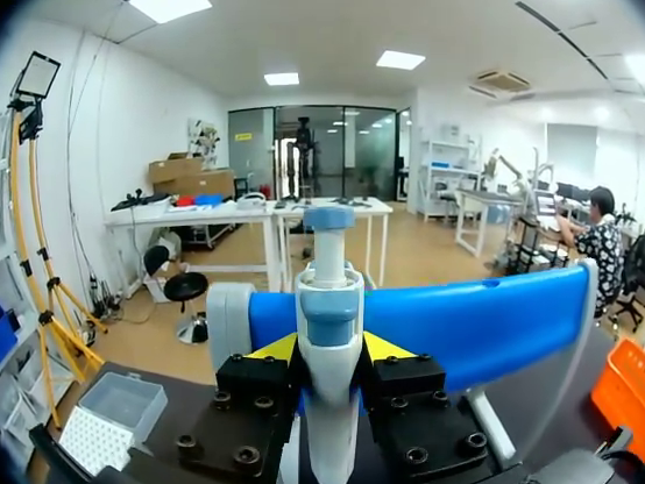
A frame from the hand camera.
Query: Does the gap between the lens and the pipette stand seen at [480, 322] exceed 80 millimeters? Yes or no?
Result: Yes
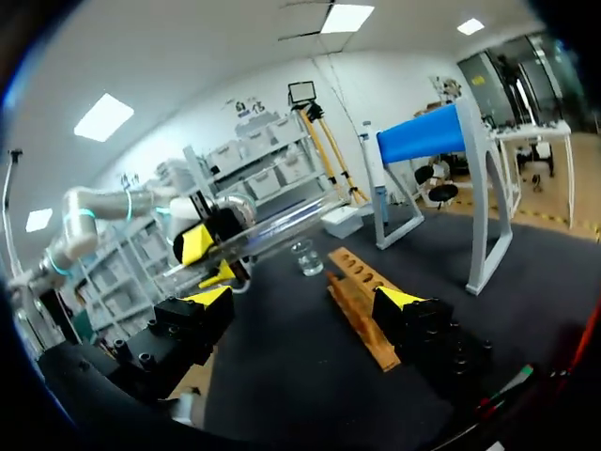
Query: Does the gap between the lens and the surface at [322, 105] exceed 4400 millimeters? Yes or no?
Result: No
